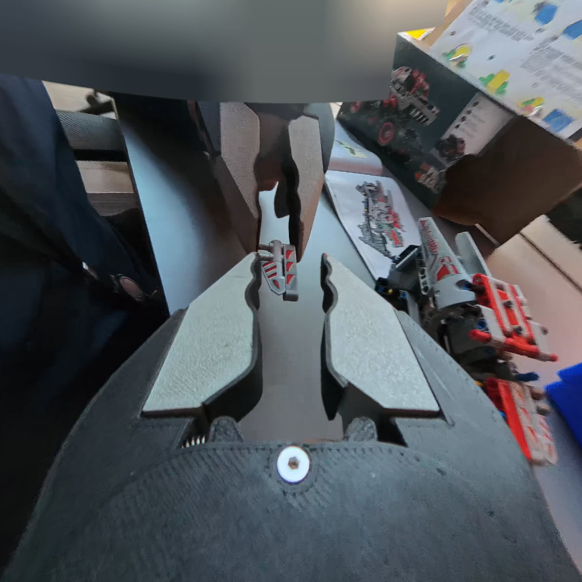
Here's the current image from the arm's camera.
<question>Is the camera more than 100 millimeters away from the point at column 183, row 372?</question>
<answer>no</answer>
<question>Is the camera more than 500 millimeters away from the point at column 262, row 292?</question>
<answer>no</answer>
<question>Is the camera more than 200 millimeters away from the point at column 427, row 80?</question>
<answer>yes</answer>
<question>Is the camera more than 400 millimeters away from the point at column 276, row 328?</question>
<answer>no</answer>
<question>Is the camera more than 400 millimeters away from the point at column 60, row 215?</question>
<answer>no</answer>
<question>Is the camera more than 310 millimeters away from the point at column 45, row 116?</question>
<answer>no</answer>
